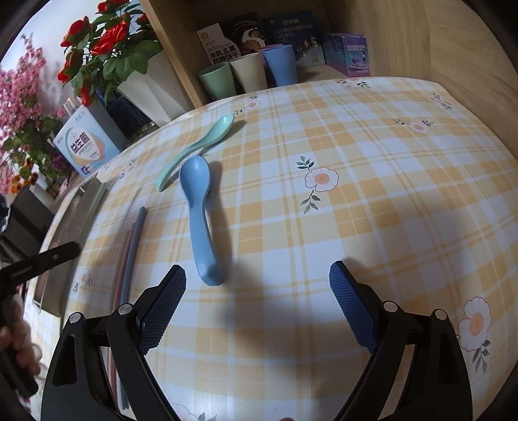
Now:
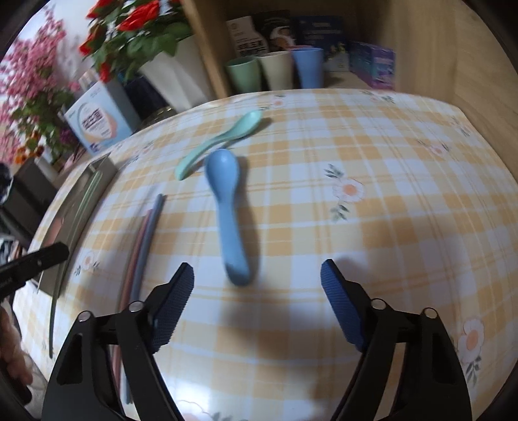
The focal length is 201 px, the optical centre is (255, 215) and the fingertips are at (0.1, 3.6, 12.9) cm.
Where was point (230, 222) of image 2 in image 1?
[202, 226]
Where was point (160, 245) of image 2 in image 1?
[144, 255]
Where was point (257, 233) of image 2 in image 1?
[229, 234]
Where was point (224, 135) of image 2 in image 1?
[199, 143]
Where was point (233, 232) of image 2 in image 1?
[204, 235]
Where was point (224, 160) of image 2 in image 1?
[196, 166]
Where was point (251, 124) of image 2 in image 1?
[224, 129]
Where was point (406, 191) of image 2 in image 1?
[384, 172]
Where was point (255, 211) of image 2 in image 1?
[227, 212]
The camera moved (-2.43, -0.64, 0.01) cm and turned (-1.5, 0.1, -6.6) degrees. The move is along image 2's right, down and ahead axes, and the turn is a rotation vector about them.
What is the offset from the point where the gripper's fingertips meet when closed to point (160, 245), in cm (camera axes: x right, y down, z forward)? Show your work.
Match in image 1: (144, 255)
Lens distortion: too large to triangulate
Estimated depth ≈ 17.8 cm
Right of the camera ≈ -9.2 cm
Down from the camera ≈ 3.0 cm
Offset = (right, down, depth) - fingertips = (-9.2, 3.0, 17.8) - (0.1, 3.6, 12.9) = (-9.3, -0.6, 4.9) cm
Would the fingertips close on that exact spot? no
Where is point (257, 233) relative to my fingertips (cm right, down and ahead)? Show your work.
Match in image 1: (229, 234)
Lens distortion: small
Corrected for the turn = (229, 234) rotated by (1.5, -0.1, 6.6) degrees = (227, 226)
Shift in x = 227 - 257 = -30 px
Pixels from centre = 227 - 255 = -28 px
Depth = (focal length · move right - pixels from centre · move ahead) / shift = (201 · (-2.43) - (-28) · 0.01) / (-30) = (-488.43 - (-0.28)) / (-30) = -488.15 / (-30) = 16.3 cm
Right of the camera = (x - centre x) · depth / focal length = (257 - 255) · 16.3 / 201 = 0.2 cm
Down from the camera = (y - centre y) · depth / focal length = (233 - 215) · 16.3 / 201 = 1.5 cm
Offset = (right, down, depth) - fingertips = (0.2, 1.5, 16.3) - (0.1, 3.6, 12.9) = (0.1, -2.1, 3.4) cm
Would the fingertips close on that exact spot? no
